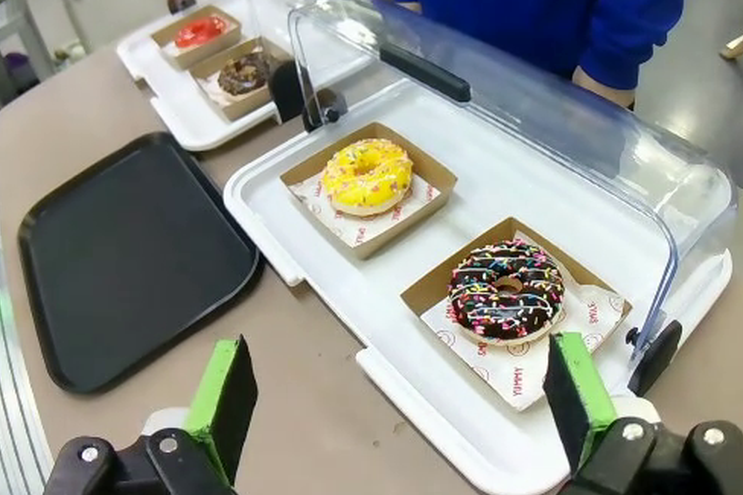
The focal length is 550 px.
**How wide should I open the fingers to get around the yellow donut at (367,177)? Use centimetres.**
Close to 8.9 cm.

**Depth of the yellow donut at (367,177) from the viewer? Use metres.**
About 0.544 m.

